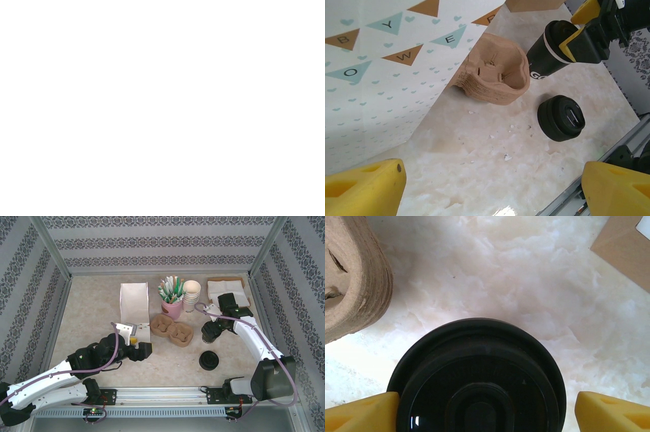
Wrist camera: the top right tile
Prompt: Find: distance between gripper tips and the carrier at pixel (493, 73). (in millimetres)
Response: It measures 274 millimetres.

